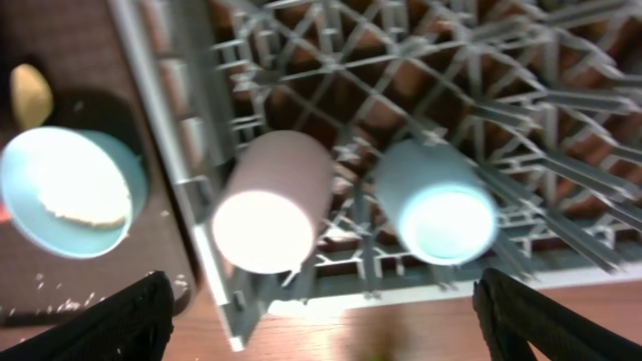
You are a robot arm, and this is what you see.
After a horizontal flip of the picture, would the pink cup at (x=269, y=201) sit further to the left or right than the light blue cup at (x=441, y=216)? right
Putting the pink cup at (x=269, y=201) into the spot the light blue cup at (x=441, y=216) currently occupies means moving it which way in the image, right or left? right
